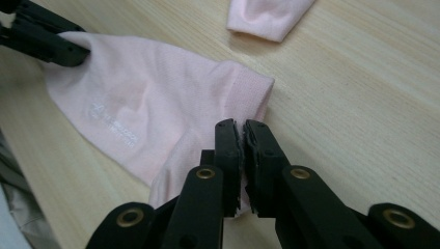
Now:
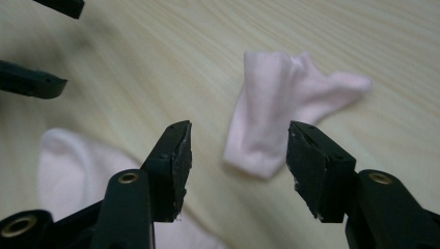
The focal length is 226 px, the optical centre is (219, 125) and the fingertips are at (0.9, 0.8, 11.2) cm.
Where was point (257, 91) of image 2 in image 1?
out of view
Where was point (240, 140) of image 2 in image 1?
[243, 6]
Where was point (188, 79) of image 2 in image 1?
out of view
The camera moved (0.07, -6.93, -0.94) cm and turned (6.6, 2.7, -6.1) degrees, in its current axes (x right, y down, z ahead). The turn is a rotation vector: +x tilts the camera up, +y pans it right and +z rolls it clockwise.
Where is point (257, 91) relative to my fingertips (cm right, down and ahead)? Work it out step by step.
In image 1: out of view, so can't triangulate
Depth by eye ≈ 16.1 cm
Right of the camera = (x - centre x) · depth / focal length = (257 - 219) · 16.1 / 226 = 2.7 cm
Down from the camera = (y - centre y) · depth / focal length = (91 - 125) · 16.1 / 226 = -2.4 cm
Offset = (right, down, depth) - fingertips = (2.7, -2.4, 16.1) - (0.9, 0.8, 11.2) = (1.8, -3.2, 4.9) cm
Would the fingertips close on that exact spot? no
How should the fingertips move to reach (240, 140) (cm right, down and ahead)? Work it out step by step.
In image 1: (243, 6)
Lens distortion: small
Corrected for the turn = (243, 6) rotated by (-6.6, -2.7, 6.1) degrees = (242, 40)
Parallax in y = 40 - 140 = -100 px
Pixels from centre = 40 - 125 = -85 px
Depth = (focal length · move down - pixels from centre · move ahead) / parallax = (226 · (-6.93) - (-85) · (-0.94)) / (-100) = (-1566.18 - 79.9) / (-100) = -1646.08 / (-100) = 16.5 cm
Right of the camera = (x - centre x) · depth / focal length = (240 - 219) · 16.5 / 226 = 1.5 cm
Down from the camera = (y - centre y) · depth / focal length = (140 - 125) · 16.5 / 226 = 1.1 cm
Offset = (right, down, depth) - fingertips = (1.5, 1.1, 16.5) - (0.9, 0.8, 11.2) = (0.6, 0.3, 5.3) cm
Would the fingertips close on that exact spot? no
